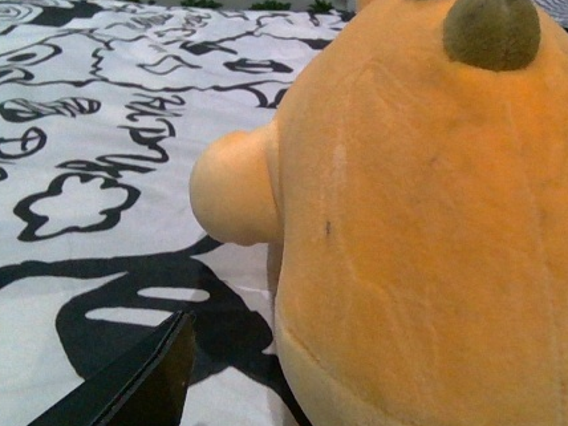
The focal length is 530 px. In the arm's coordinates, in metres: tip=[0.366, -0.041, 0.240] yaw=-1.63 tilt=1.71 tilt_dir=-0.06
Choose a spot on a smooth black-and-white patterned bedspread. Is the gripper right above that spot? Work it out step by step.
Smooth black-and-white patterned bedspread: pixel (59, 129)
Spot straight below the gripper: (404, 331)
Error right in the picture ~ -0.245 m
Error up in the picture ~ 0.317 m
Picture right, in the arm's axes = (cos(yaw), sin(yaw)) = (cos(-1.63), sin(-1.63)) = (-0.059, -0.998)
Picture up, in the arm's axes = (-sin(yaw), cos(yaw)) = (0.998, -0.059)
Move = error right * picture right + error up * picture up = -0.245 * (-0.059, -0.998) + 0.317 * (0.998, -0.059) = (0.331, 0.226) m
Goal = tip + move = (0.366, -0.041) + (0.331, 0.226) = (0.697, 0.185) m
Length of the move = sqrt(0.331**2 + 0.226**2) = 0.401 m
Lined up (within 0.02 m)? 0.401 >= 0.02, so no
